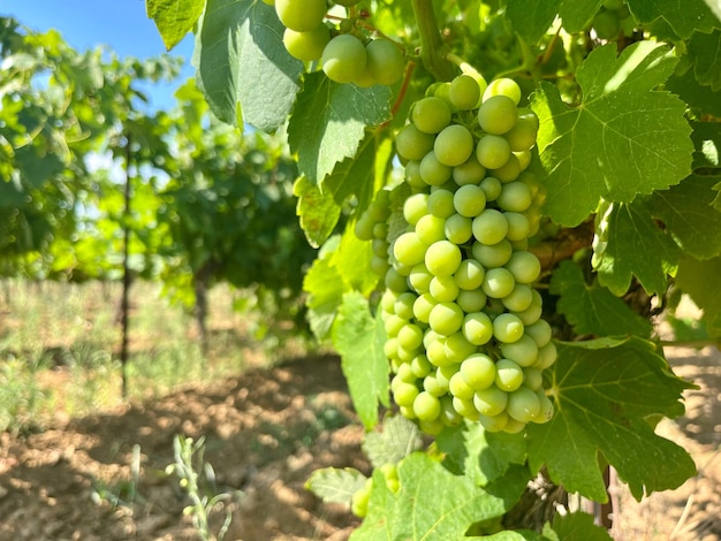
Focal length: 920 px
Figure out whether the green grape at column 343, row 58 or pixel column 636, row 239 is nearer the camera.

The green grape at column 343, row 58

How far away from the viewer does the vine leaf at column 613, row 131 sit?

0.406 meters

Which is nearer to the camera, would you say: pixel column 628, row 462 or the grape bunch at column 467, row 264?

The grape bunch at column 467, row 264

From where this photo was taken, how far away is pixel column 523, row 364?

0.386 meters

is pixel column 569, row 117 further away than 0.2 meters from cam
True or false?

True

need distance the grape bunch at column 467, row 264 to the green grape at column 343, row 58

0.101 meters

